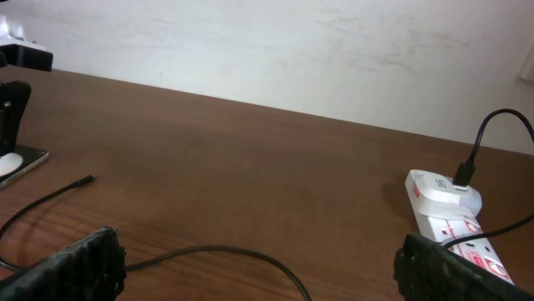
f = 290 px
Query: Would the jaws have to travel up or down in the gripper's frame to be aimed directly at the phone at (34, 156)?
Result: down
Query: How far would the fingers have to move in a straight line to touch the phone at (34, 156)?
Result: 427 mm
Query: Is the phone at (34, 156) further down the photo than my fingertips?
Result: no
